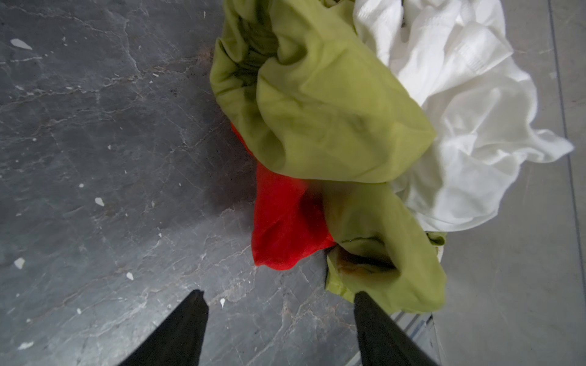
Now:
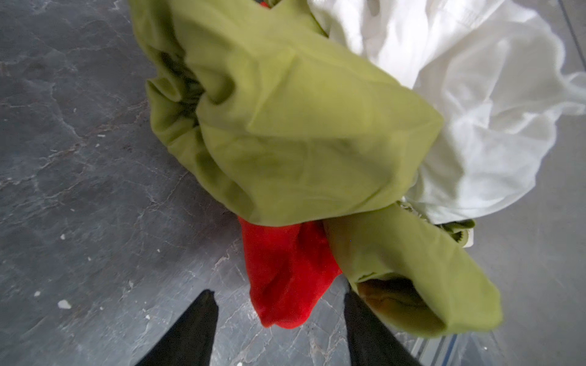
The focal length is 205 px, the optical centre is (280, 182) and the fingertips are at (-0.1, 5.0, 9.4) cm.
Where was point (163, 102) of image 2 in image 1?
[225, 59]
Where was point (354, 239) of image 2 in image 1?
[346, 205]
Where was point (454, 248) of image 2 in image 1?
[419, 229]
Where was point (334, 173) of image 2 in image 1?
[346, 144]
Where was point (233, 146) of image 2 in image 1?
[277, 105]
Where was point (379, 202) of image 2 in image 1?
[373, 178]
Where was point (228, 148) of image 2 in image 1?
[273, 105]
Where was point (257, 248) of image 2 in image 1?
[269, 195]
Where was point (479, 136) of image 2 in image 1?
[461, 159]
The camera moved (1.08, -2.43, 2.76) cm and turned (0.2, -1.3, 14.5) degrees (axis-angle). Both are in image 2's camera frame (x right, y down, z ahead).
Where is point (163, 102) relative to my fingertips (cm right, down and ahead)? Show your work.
Match in image 1: (225, 59)
Lens distortion: small
Corrected for the turn = (225, 59) rotated by (-0.2, 1.3, -14.5) degrees = (201, 78)
Disparity in x = 201 − 163 = 38 px
Pixels from centre = 201 − 280 = -79 px
Depth = (focal length × move right − pixels from centre × move ahead) ÷ disparity = (205 × 1.08 − (-79) × 2.76) ÷ 38 = (221.4 − (-218.04)) ÷ 38 = 439.44 ÷ 38 = 11.6 cm
Right of the camera ≈ -6.6 cm
Down from the camera ≈ -4.3 cm
Offset = (right, down, depth) − fingertips = (-6.6, -4.3, 11.6) − (-0.1, 5.0, 9.4) = (-6.5, -9.3, 2.2) cm
Between the fingers? no
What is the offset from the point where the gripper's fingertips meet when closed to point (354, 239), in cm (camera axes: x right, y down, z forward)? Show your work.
Match in image 1: (346, 205)
Lens distortion: small
Corrected for the turn = (346, 205) rotated by (-0.2, 1.3, -14.5) degrees = (355, 188)
Disparity in y = 188 − 239 = -51 px
Pixels from centre = 188 − 182 = 6 px
Depth = (focal length × move down − pixels from centre × move ahead) ÷ disparity = (205 × (-2.43) − 6 × 2.76) ÷ (-51) = (-498.15 − 16.56) ÷ (-51) = -514.71 ÷ (-51) = 10.1 cm
Right of the camera ≈ 3.7 cm
Down from the camera ≈ 2.6 cm
Offset = (right, down, depth) − fingertips = (3.7, 2.6, 10.1) − (-0.1, 5.0, 9.4) = (3.8, -2.4, 0.7) cm
Between the fingers? no
